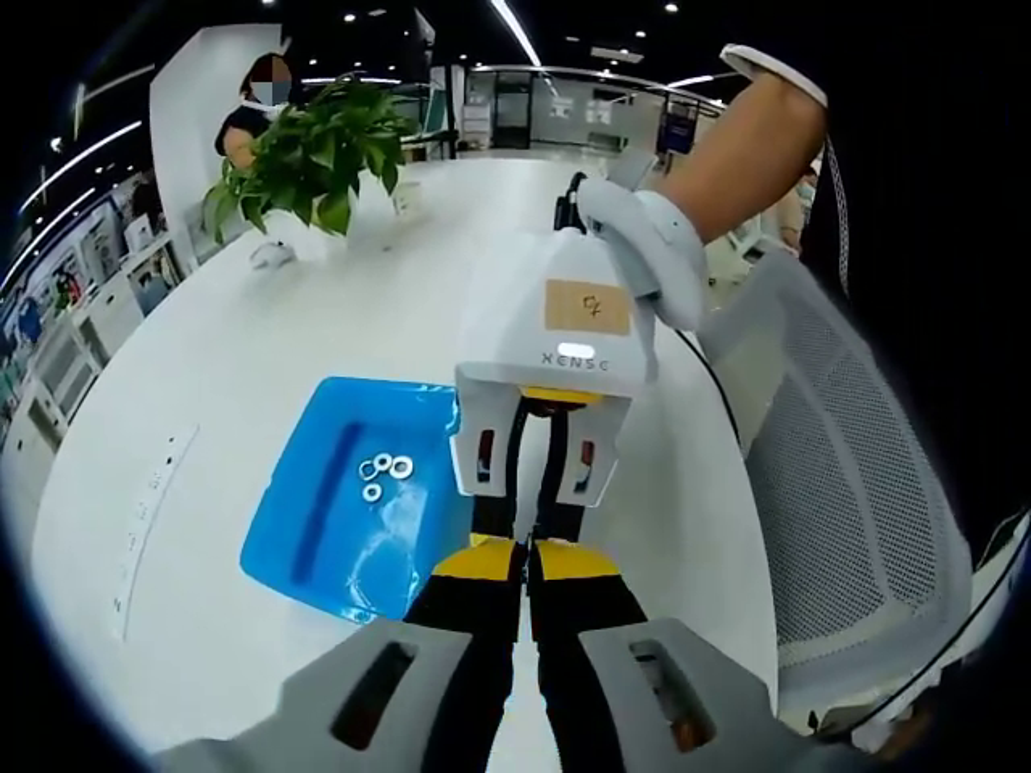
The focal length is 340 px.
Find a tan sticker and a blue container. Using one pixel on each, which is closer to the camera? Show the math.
Tan sticker: pixel (588, 306), depth ≈ 9.7 cm
Blue container: pixel (348, 556), depth ≈ 19.5 cm
Compare the depths: 9.7 < 19.5
Closer to the camera: tan sticker
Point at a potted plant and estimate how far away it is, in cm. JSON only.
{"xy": [313, 153], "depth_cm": 32.0}
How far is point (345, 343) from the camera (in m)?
0.357
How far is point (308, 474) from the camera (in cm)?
21.4
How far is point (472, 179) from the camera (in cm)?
98.7
